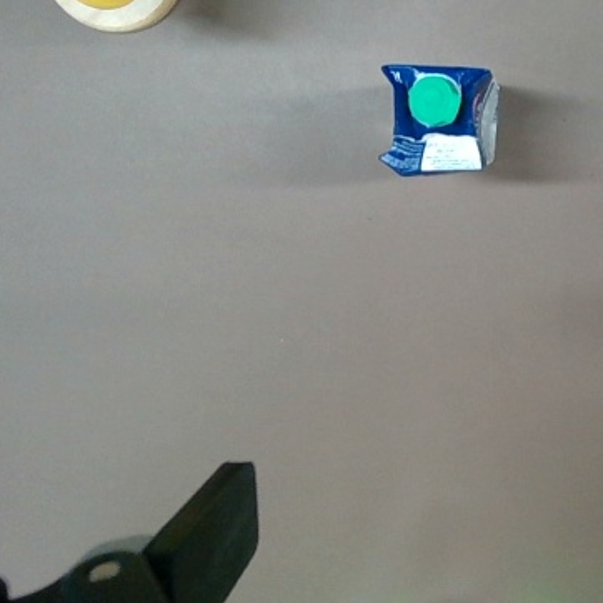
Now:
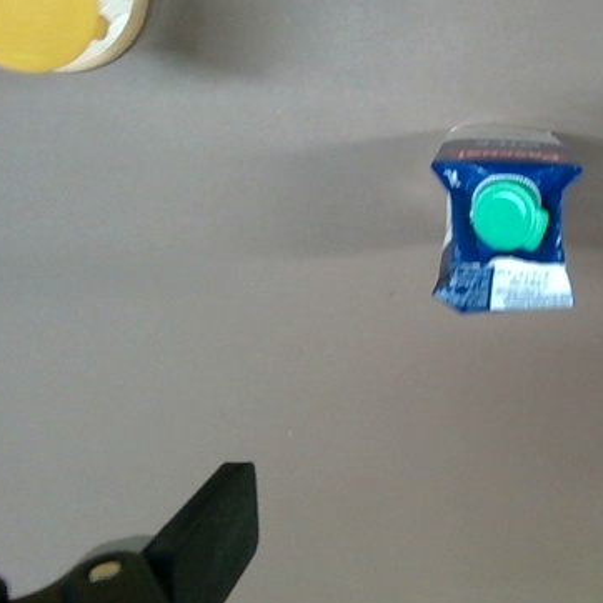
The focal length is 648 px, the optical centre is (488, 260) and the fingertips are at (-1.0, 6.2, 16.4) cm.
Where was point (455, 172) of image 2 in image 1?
[398, 72]
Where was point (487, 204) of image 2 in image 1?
[419, 93]
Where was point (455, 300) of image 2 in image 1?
[395, 163]
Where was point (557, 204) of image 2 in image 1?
[470, 93]
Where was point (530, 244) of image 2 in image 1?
[448, 119]
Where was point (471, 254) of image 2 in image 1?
[408, 131]
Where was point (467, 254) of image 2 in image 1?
[405, 130]
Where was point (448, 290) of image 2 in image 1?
[390, 155]
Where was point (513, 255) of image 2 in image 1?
[438, 131]
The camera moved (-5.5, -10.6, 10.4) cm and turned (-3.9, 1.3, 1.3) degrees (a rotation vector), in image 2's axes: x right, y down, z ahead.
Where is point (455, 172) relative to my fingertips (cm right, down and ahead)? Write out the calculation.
In image 1: (398, 72)
Lens distortion: small
Without the rotation = (398, 72) rotated by (3.9, -1.3, -1.3) degrees = (376, 25)
Shift in y = 25 - 172 = -147 px
Pixels from centre = 25 - 260 = -235 px
Depth = (focal length × move down - pixels from centre × move ahead) / shift = (648 × (-10.6) - (-235) × 10.4) / (-147) = (-6868.8 - (-2444)) / (-147) = -4424.8 / (-147) = 30.1 cm
Right of the camera = (x - centre x) × depth / focal length = (455 - 488) × 30.1 / 648 = -1.5 cm
Down from the camera = (y - centre y) × depth / focal length = (172 - 260) × 30.1 / 648 = -4.1 cm
Offset = (right, down, depth) - fingertips = (-1.5, -4.1, 30.1) - (-1.0, 6.2, 16.4) = (-0.5, -10.3, 13.7) cm
Between the fingers? no
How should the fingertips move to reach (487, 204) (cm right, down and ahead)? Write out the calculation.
In image 1: (419, 93)
Lens distortion: small
Without the rotation = (419, 93) rotated by (3.9, -1.3, -1.3) degrees = (398, 46)
Shift in y = 46 - 204 = -158 px
Pixels from centre = 46 - 260 = -214 px
Depth = (focal length × move down - pixels from centre × move ahead) / shift = (648 × (-10.6) - (-214) × 10.4) / (-158) = (-6868.8 - (-2225.6)) / (-158) = -4643.2 / (-158) = 29.4 cm
Right of the camera = (x - centre x) × depth / focal length = (487 - 488) × 29.4 / 648 = 0.0 cm
Down from the camera = (y - centre y) × depth / focal length = (204 - 260) × 29.4 / 648 = -2.5 cm
Offset = (right, down, depth) - fingertips = (0.0, -2.5, 29.4) - (-1.0, 6.2, 16.4) = (1.0, -8.7, 13.0) cm
Between the fingers? no
